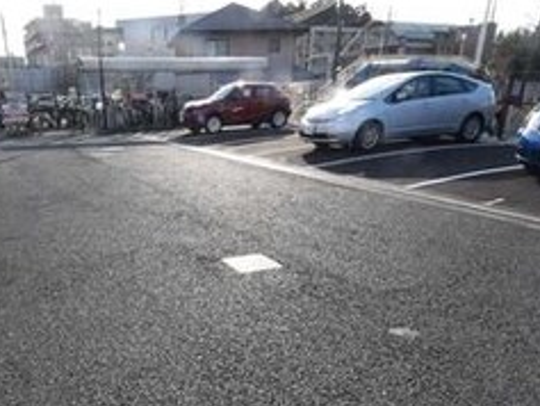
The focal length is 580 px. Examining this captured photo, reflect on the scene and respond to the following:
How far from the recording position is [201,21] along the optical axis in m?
43.3

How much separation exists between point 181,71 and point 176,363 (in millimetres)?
33434

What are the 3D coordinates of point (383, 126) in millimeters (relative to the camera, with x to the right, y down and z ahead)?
(2137, -1409, 12404)

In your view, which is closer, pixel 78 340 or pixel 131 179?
pixel 78 340

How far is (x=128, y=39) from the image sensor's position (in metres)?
71.0

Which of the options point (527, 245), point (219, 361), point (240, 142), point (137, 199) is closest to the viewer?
point (219, 361)

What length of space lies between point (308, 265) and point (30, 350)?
262 centimetres

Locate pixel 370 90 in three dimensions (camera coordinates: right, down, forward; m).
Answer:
(1.90, -2.17, 12.73)

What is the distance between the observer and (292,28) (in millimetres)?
44115

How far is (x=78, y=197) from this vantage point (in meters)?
8.38

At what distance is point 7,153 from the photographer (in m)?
14.8

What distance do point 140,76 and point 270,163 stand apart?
2415cm

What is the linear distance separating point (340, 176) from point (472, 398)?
23.7 feet

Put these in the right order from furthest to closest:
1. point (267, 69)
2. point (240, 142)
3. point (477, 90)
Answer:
point (267, 69) → point (240, 142) → point (477, 90)

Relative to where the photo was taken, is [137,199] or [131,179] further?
[131,179]

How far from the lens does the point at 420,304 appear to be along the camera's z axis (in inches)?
173

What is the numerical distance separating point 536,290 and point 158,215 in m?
4.13

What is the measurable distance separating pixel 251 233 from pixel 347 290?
6.13 feet

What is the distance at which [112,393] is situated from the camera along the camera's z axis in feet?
9.49

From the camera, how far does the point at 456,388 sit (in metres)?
3.18

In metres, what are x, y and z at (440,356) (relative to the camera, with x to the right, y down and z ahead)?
(0.98, 0.92, 3.54)

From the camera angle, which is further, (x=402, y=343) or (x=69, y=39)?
(x=69, y=39)

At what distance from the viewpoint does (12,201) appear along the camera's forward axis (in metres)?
8.11
